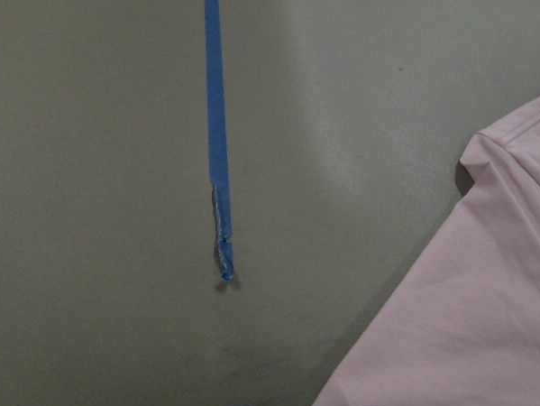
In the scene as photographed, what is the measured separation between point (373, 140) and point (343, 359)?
124mm

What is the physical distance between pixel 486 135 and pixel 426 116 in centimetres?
3.6

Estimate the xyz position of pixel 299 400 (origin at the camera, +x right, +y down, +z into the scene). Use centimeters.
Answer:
(1.2, 8.1, 17.1)

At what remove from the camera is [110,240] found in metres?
0.199

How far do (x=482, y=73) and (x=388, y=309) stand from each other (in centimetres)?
18.3

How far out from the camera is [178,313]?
0.607 ft

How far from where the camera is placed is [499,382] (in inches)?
7.09

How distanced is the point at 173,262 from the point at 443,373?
0.130 metres

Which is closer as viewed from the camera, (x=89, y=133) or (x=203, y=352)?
(x=203, y=352)

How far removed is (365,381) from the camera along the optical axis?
6.93 inches

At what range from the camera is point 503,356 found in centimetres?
18.6

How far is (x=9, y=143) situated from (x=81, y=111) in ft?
0.131

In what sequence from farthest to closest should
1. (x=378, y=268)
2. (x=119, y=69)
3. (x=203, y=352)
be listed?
1. (x=119, y=69)
2. (x=378, y=268)
3. (x=203, y=352)

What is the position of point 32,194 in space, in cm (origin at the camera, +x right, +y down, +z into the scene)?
(-11.7, -0.4, 20.8)

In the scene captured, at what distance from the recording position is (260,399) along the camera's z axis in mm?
171

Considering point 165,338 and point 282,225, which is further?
point 282,225

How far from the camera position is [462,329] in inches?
7.51

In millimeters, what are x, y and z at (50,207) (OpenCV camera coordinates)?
(-106, 2, 205)

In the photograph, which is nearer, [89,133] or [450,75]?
[89,133]

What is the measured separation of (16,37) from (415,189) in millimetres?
255

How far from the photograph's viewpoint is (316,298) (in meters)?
0.193

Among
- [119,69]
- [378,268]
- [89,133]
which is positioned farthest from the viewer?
[119,69]

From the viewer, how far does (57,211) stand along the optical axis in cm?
20.5
